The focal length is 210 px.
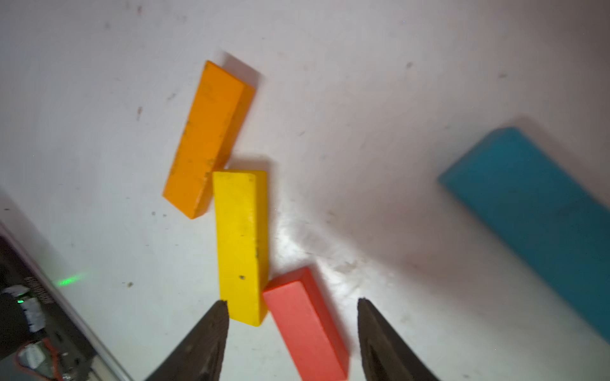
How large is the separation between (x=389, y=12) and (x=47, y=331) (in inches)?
16.57

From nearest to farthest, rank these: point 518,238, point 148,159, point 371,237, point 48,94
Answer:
point 518,238 → point 371,237 → point 148,159 → point 48,94

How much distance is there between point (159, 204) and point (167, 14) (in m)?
0.122

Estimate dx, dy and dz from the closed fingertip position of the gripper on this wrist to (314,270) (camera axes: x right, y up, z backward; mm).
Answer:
(10, 5, -37)

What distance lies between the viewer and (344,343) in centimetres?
13.3

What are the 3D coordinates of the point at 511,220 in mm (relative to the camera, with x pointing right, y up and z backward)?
(86, -11, -85)

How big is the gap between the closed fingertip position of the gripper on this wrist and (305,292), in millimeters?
24

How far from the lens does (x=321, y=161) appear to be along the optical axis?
0.121 metres

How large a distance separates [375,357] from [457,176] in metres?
0.074

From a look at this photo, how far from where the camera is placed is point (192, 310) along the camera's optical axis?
17.1 centimetres

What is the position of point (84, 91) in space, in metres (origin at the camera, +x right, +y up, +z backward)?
(-0.174, 0.075, -0.175)

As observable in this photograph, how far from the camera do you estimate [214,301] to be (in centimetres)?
16.2

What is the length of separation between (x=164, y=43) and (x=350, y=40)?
0.122 metres

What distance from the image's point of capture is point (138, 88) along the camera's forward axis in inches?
6.10

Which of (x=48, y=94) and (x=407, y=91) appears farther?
(x=48, y=94)

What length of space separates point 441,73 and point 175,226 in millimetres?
188

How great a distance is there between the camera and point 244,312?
134 mm

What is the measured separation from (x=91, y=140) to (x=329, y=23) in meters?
0.208

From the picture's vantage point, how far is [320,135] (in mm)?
119

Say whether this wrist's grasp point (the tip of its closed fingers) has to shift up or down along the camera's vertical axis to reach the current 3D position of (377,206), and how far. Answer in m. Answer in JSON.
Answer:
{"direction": "up", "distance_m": 0.042}

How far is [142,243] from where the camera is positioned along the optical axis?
0.585 ft

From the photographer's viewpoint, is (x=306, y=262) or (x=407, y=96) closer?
(x=407, y=96)

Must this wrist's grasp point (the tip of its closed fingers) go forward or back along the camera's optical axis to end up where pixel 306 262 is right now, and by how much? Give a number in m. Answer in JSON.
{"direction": "forward", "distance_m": 0.039}

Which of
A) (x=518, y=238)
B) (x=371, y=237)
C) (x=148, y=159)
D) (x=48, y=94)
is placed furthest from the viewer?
(x=48, y=94)

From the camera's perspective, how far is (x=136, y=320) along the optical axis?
7.78 inches

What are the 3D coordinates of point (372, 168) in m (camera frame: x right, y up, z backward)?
(0.039, 0.011, -0.112)
